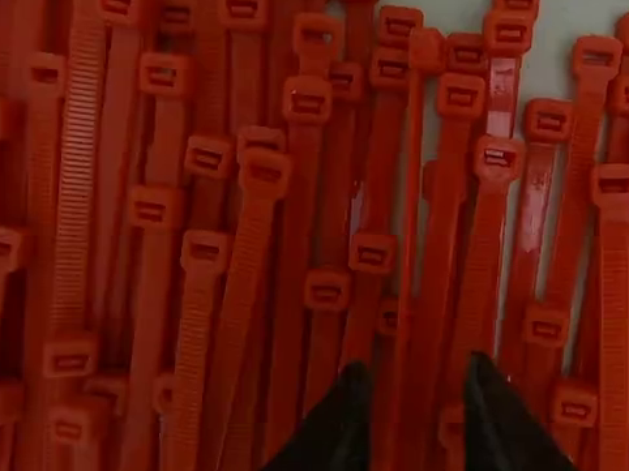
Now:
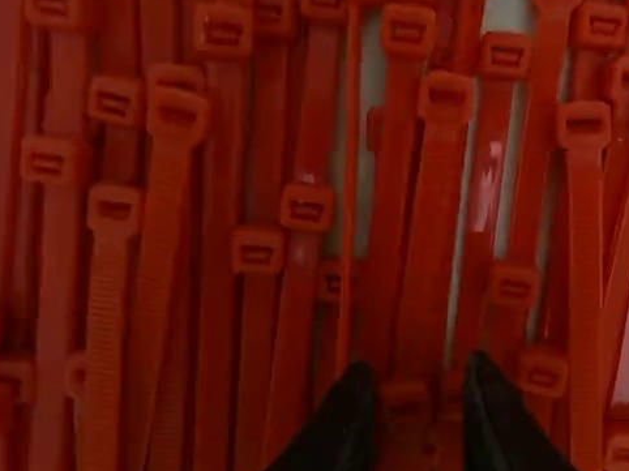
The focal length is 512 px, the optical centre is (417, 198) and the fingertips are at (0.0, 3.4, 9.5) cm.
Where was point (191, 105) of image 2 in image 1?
[277, 164]
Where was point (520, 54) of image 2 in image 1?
[562, 120]
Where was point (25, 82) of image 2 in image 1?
[132, 140]
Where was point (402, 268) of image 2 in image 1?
[454, 310]
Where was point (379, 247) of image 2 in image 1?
[429, 287]
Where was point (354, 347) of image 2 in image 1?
[407, 378]
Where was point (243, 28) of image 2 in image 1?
[325, 99]
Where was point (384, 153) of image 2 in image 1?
[435, 203]
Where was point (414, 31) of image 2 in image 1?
[467, 97]
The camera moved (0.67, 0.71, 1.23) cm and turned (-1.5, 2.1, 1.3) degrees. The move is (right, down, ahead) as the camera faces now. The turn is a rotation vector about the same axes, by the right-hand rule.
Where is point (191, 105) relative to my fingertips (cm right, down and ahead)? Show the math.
Same point in image 1: (277, 164)
Lens distortion: small
With the camera's turn undone = (277, 164) rotated by (1.5, -2.1, -1.3) degrees = (255, 154)
Disparity in x = 255 - 191 = 64 px
Pixels from centre = 255 - 417 = -162 px
Depth = (focal length * move right - pixels from centre * move ahead) / disparity = (512 * 0.67 - (-162) * 1.23) / 64 = (343.04 - (-199.26)) / 64 = 542.3 / 64 = 8.5 cm
Right of the camera = (x - centre x) * depth / focal length = (191 - 417) * 8.5 / 512 = -3.8 cm
Down from the camera = (y - centre y) * depth / focal length = (105 - 198) * 8.5 / 512 = -1.5 cm
From the fingertips = (right, down, depth) - fingertips = (-3.8, -1.5, 8.5) - (0.0, 3.4, 9.5) = (-3.8, -4.9, -1.0) cm
Would the fingertips close on that exact spot? no
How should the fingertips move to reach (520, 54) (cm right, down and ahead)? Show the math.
Same point in image 1: (562, 120)
Lens distortion: small
With the camera's turn undone = (562, 120) rotated by (1.5, -2.1, -1.3) degrees = (541, 104)
Disparity in y = 104 - 54 = 50 px
Pixels from centre = 104 - 198 = -94 px
Depth = (focal length * move down - pixels from centre * move ahead) / disparity = (512 * 0.71 - (-94) * 1.23) / 50 = (363.52 - (-115.62)) / 50 = 479.14 / 50 = 9.6 cm
Right of the camera = (x - centre x) * depth / focal length = (520 - 417) * 9.6 / 512 = 1.9 cm
Down from the camera = (y - centre y) * depth / focal length = (54 - 198) * 9.6 / 512 = -2.7 cm
From the fingertips = (right, down, depth) - fingertips = (1.9, -2.7, 9.6) - (0.0, 3.4, 9.5) = (1.9, -6.1, 0.1) cm
Would the fingertips close on that exact spot? no
